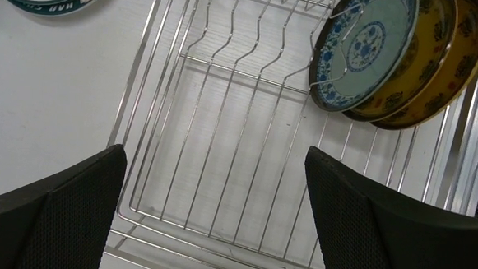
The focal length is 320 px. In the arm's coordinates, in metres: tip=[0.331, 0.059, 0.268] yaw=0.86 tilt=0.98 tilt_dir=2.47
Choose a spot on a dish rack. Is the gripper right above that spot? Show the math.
Dish rack: pixel (220, 120)
Where the gripper would land: (234, 150)
Error right in the picture: about -0.018 m
Error up in the picture: about 0.037 m
Picture right, in the arm's axes = (cos(yaw), sin(yaw)) = (cos(0.86), sin(0.86)) = (0.652, 0.758)
Picture up, in the arm's axes = (-sin(yaw), cos(yaw)) = (-0.758, 0.652)
Move = error right * picture right + error up * picture up = -0.018 * (0.652, 0.758) + 0.037 * (-0.758, 0.652) = (-0.040, 0.010) m
Goal = tip + move = (0.331, 0.059) + (-0.040, 0.010) = (0.291, 0.069) m
Distance to move = sqrt((-0.040)^2 + 0.010^2) = 0.041 m
Lined up (within 0.02 m)? 0.041 >= 0.02, so no
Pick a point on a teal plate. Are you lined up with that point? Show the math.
Teal plate: pixel (374, 46)
Where the gripper would land: (234, 150)
Error right in the picture: about 0.139 m
Error up in the picture: about 0.102 m
Picture right, in the arm's axes = (cos(yaw), sin(yaw)) = (cos(0.86), sin(0.86)) = (0.652, 0.758)
Picture up, in the arm's axes = (-sin(yaw), cos(yaw)) = (-0.758, 0.652)
Move = error right * picture right + error up * picture up = 0.139 * (0.652, 0.758) + 0.102 * (-0.758, 0.652) = (0.013, 0.172) m
Goal = tip + move = (0.331, 0.059) + (0.013, 0.172) = (0.344, 0.231) m
Distance to move = sqrt(0.013^2 + 0.172^2) = 0.172 m
Lined up (within 0.02 m)? 0.172 >= 0.02, so no
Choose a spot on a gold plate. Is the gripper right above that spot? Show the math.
Gold plate: pixel (433, 36)
Where the gripper would land: (234, 150)
Error right in the picture: about 0.184 m
Error up in the picture: about 0.104 m
Picture right, in the arm's axes = (cos(yaw), sin(yaw)) = (cos(0.86), sin(0.86)) = (0.652, 0.758)
Picture up, in the arm's axes = (-sin(yaw), cos(yaw)) = (-0.758, 0.652)
Move = error right * picture right + error up * picture up = 0.184 * (0.652, 0.758) + 0.104 * (-0.758, 0.652) = (0.041, 0.207) m
Goal = tip + move = (0.331, 0.059) + (0.041, 0.207) = (0.372, 0.266) m
Distance to move = sqrt(0.041^2 + 0.207^2) = 0.211 m
Lined up (within 0.02 m)? 0.211 >= 0.02, so no
